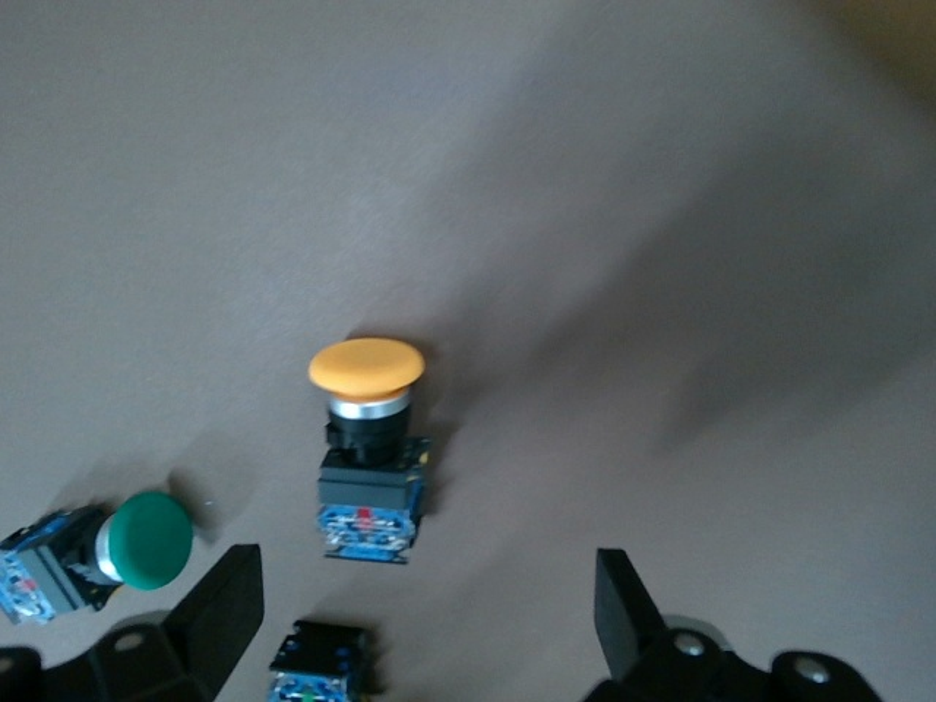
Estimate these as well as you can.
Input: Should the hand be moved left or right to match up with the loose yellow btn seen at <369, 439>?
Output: Aligning the TCP with the loose yellow btn seen at <369, 439> requires a shift to the left.
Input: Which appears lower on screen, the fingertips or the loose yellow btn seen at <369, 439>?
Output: The fingertips are lower in the picture.
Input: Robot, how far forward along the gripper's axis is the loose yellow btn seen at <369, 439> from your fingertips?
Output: The axial distance from the jaws to the loose yellow btn seen at <369, 439> is 33 mm.
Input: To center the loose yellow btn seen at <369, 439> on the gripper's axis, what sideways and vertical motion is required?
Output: To line the gripper up with the loose yellow btn seen at <369, 439> in its own frame, it should move 24 mm to the left and 27 mm up.
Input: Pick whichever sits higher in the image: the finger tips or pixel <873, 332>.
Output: Pixel <873, 332> is higher in the image.
